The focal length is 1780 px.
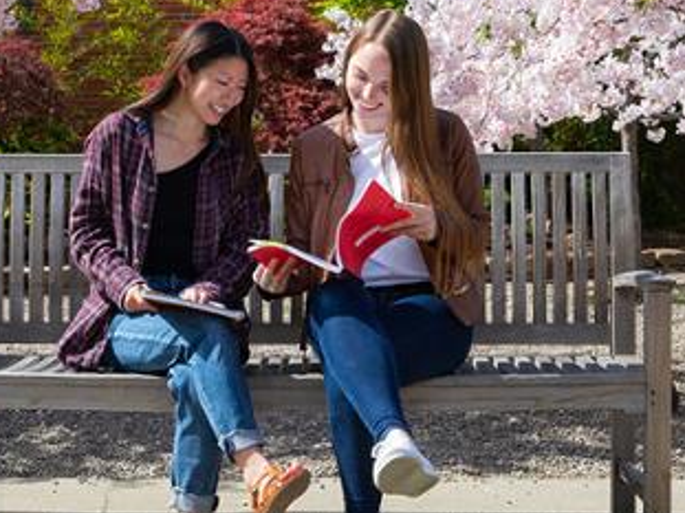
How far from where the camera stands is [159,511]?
507 cm

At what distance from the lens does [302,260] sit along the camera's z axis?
441 centimetres

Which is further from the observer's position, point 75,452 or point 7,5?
point 7,5

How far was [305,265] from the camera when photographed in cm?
451

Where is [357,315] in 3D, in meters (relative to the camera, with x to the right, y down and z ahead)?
(0.04, 0.15, 4.35)

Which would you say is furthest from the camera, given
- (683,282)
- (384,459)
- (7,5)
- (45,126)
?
(45,126)

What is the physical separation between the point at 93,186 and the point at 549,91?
3.19 m

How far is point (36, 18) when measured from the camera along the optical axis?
16.5 meters

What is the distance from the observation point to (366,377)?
420 centimetres

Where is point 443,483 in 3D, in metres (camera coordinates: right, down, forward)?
(0.32, 0.71, 5.55)

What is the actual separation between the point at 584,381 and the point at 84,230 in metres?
1.35

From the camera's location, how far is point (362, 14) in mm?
12485

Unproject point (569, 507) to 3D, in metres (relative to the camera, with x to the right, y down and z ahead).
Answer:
(0.66, 0.73, 5.17)

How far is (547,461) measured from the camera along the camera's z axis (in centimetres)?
592

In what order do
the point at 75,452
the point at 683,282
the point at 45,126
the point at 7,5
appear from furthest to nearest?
1. the point at 45,126
2. the point at 683,282
3. the point at 7,5
4. the point at 75,452

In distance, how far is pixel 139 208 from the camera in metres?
4.60

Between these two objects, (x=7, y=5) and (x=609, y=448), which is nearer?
(x=609, y=448)

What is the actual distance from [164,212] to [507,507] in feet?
4.49

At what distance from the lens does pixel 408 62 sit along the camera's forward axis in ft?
14.7

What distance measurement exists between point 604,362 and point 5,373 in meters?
1.60

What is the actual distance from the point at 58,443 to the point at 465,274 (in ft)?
7.38

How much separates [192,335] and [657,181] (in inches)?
446

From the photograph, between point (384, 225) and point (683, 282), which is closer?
point (384, 225)
